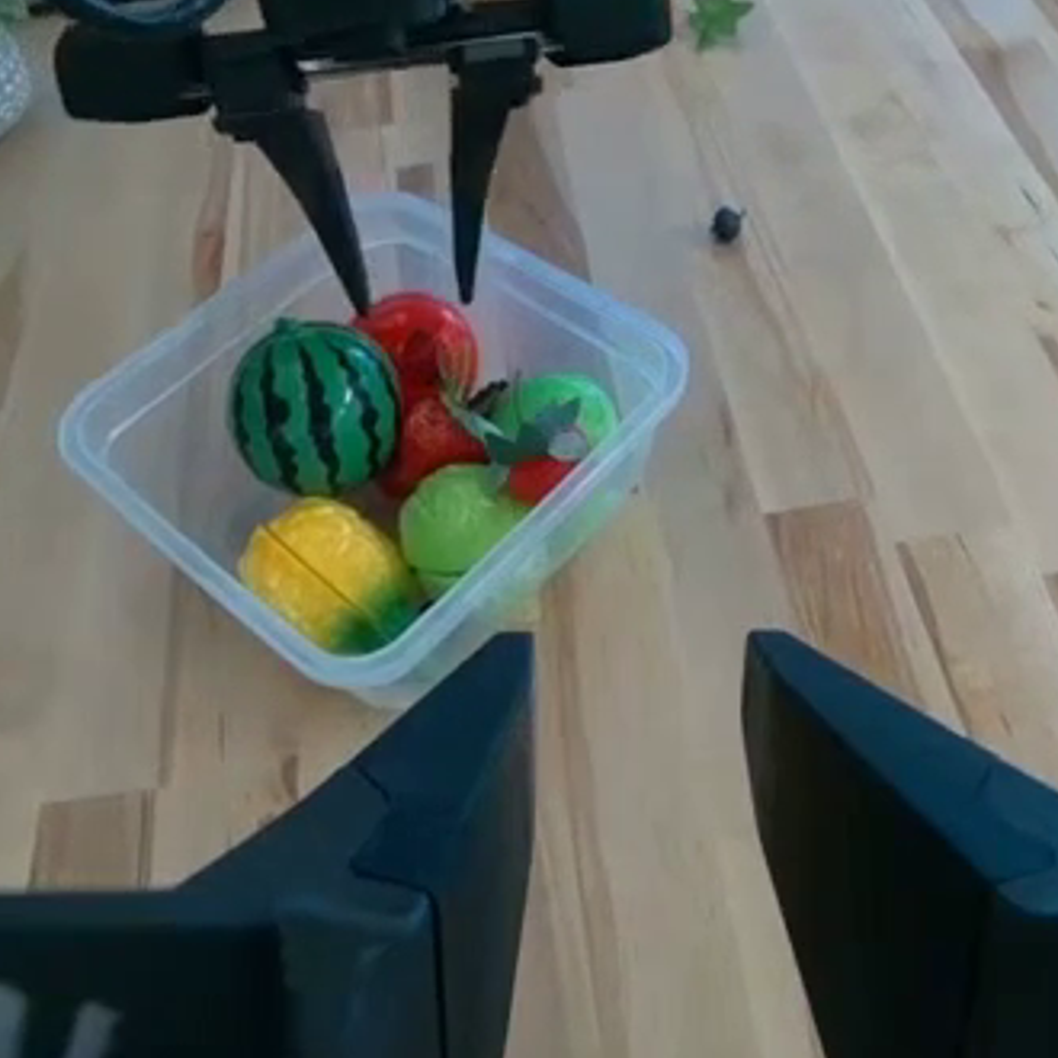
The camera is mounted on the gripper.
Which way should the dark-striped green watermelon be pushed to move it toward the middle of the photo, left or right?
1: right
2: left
1

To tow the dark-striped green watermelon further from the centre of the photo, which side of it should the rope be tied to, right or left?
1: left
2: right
1

